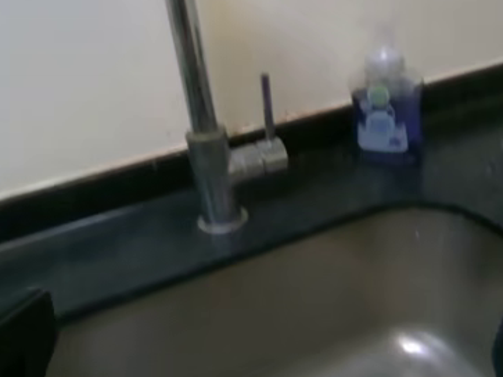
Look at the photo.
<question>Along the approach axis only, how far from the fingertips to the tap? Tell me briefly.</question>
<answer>11.9 in in the pointing direction.</answer>
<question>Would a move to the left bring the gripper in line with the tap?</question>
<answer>yes</answer>
